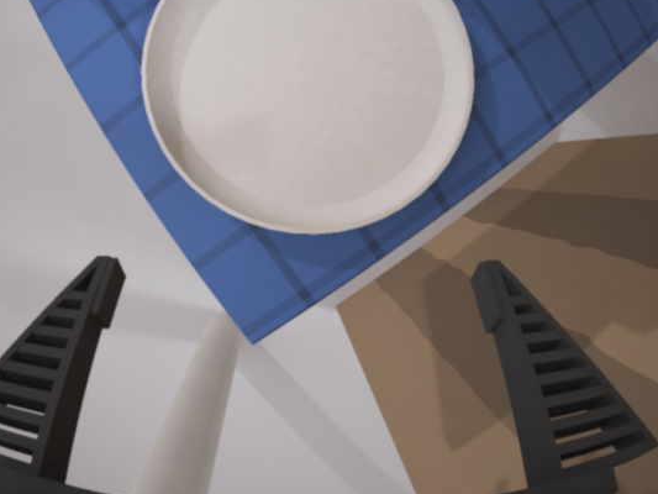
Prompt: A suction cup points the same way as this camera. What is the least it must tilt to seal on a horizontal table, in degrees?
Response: 12°

